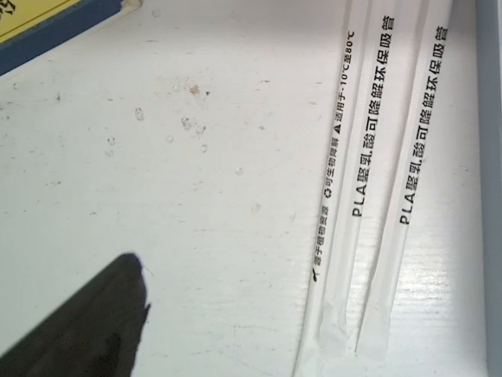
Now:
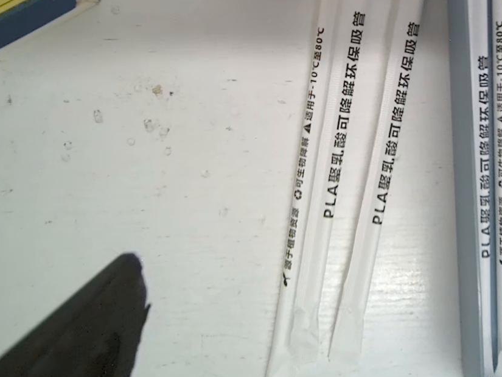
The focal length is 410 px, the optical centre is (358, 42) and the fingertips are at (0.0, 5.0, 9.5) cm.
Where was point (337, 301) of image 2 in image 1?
[364, 297]
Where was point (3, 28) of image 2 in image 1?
[54, 30]
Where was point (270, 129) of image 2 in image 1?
[301, 129]
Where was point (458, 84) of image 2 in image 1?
[486, 88]
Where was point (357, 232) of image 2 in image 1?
[384, 232]
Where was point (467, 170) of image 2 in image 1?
[495, 173]
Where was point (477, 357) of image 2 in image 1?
out of view
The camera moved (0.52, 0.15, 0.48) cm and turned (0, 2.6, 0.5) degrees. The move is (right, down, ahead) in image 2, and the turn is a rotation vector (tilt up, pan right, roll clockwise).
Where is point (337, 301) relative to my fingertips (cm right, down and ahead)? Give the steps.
In image 1: (364, 297)
Lens distortion: small
Corrected for the turn = (364, 297) rotated by (0, -2.6, -0.5) degrees = (348, 297)
Parallax in x = 348 − 337 = 11 px
Pixels from centre = 348 − 358 = -10 px
Depth = (focal length × move right − pixels from centre × move ahead) ÷ parallax = (410 × 0.52 − (-10) × 0.48) ÷ 11 = (213.2 − (-4.8)) ÷ 11 = 218 ÷ 11 = 19.8 cm
Right of the camera ≈ -1.0 cm
Down from the camera ≈ 11.7 cm
Offset = (right, down, depth) − fingertips = (-1.0, 11.7, 19.8) − (0.0, 5.0, 9.5) = (-1.0, 6.7, 10.3) cm
Between the fingers? no
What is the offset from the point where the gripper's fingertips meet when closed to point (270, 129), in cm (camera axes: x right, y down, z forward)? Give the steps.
In image 1: (301, 129)
Lens distortion: small
Corrected for the turn = (301, 129) rotated by (0, -2.6, -0.5) degrees = (283, 130)
Parallax in x = 283 − 270 = 13 px
Pixels from centre = 283 − 358 = -75 px
Depth = (focal length × move right − pixels from centre × move ahead) ÷ parallax = (410 × 0.52 − (-75) × 0.48) ÷ 13 = (213.2 − (-36)) ÷ 13 = 249.2 ÷ 13 = 19.2 cm
Right of the camera ≈ -4.1 cm
Down from the camera ≈ 3.8 cm
Offset = (right, down, depth) − fingertips = (-4.1, 3.8, 19.2) − (0.0, 5.0, 9.5) = (-4.1, -1.2, 9.7) cm
Between the fingers? no
